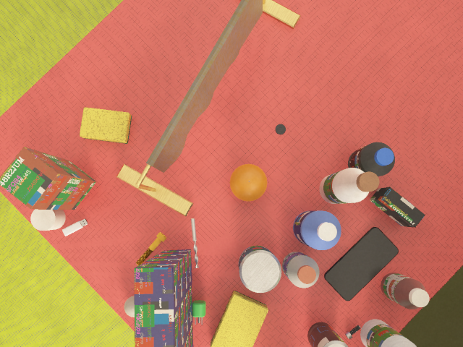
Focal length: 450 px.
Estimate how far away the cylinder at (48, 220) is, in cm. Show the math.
True span ≈ 6.1 cm
Opposite edges: (31, 220), (64, 220)
Span in the image = 64 - 31 = 33 px
Depth = focal length × true span / span in the image = 450 × 6.1 / 33 = 83.2 cm
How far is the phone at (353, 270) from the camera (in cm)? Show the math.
True span ≈ 14.6 cm
Opposite edges: (334, 289), (387, 238)
Span in the image = √((387 - 334)² + (289 - 238)²) = 74 px
Depth = focal length × true span / span in the image = 450 × 14.6 / 74 = 88.8 cm
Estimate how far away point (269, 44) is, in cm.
92.9
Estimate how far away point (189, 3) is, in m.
0.936
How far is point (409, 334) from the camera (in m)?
1.254
